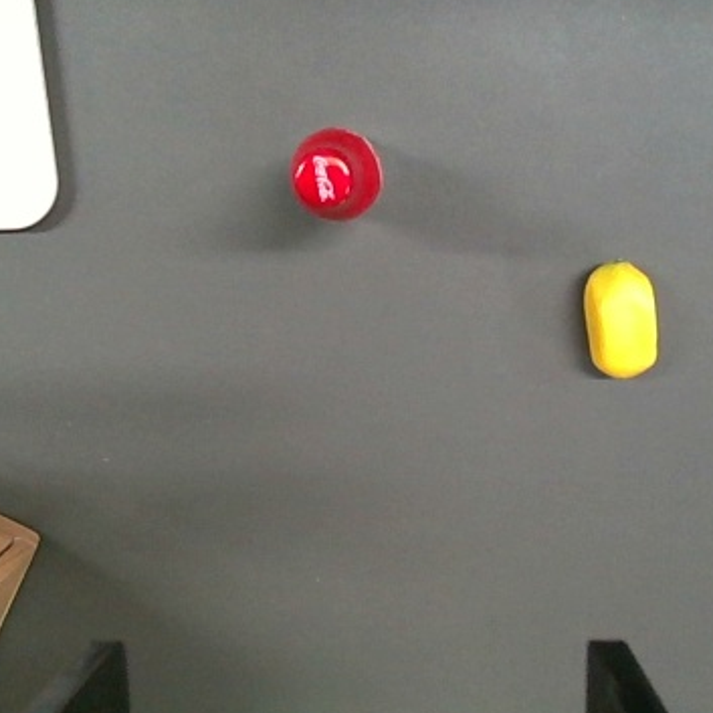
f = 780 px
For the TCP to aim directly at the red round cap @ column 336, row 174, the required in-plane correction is 2 centimeters left and 13 centimeters up.
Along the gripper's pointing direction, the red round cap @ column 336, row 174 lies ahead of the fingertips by 23 centimeters.
